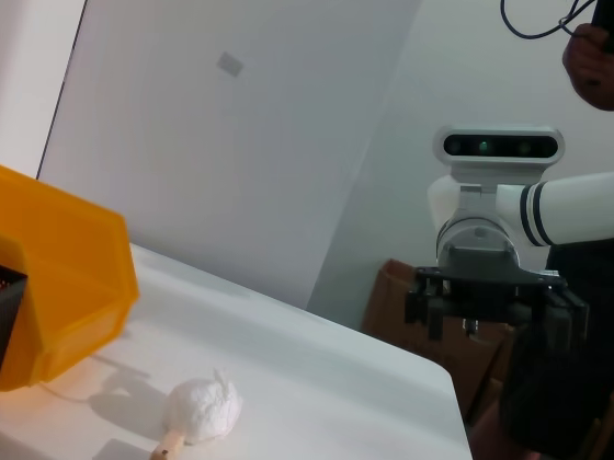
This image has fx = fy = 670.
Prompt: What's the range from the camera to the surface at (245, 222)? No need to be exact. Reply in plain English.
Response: The scene depth at the surface at (245, 222) is 88cm.

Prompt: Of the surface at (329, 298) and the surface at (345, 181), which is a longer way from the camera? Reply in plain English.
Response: Measured from the camera, the farther of the surface at (329, 298) and the surface at (345, 181) is the surface at (329, 298).

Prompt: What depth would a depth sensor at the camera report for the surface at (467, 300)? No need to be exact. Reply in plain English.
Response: From the viewpoint of this photo, the surface at (467, 300) is 48cm away.

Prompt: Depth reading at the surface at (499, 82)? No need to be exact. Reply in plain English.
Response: The depth of the surface at (499, 82) is 268cm.

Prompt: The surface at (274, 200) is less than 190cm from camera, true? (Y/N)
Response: Y

